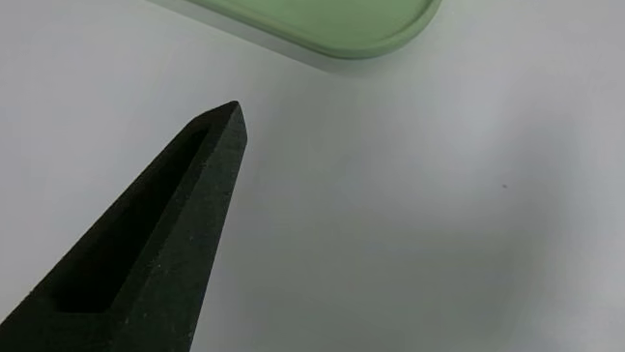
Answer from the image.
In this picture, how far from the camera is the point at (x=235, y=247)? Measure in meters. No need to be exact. 0.22 m
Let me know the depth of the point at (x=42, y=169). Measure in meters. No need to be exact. 0.24 m
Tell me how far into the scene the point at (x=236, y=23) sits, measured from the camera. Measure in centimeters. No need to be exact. 25 cm
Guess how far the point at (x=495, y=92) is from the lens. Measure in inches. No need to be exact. 9 in
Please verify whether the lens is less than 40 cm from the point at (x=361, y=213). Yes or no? Yes
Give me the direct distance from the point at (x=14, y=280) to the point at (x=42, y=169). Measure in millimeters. 39 mm
